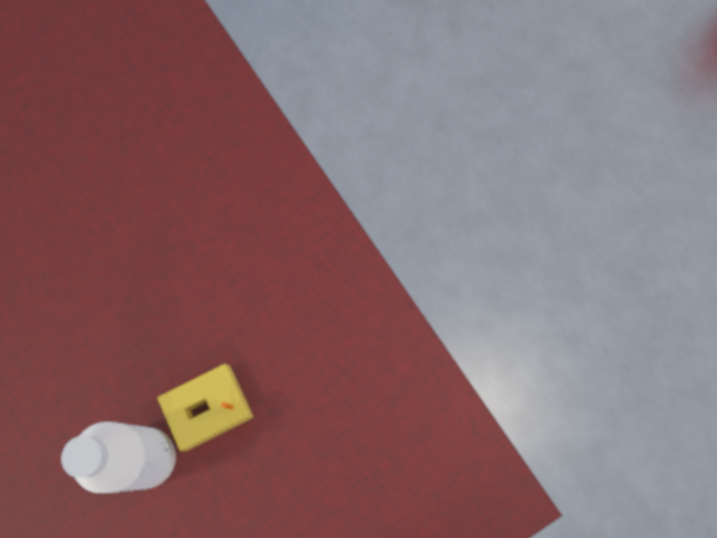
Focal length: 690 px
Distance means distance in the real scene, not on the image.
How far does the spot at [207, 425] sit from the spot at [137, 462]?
Around 4 inches.
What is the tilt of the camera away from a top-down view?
Around 16 deg.
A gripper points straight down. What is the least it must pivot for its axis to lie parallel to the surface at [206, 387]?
Around 90 deg.
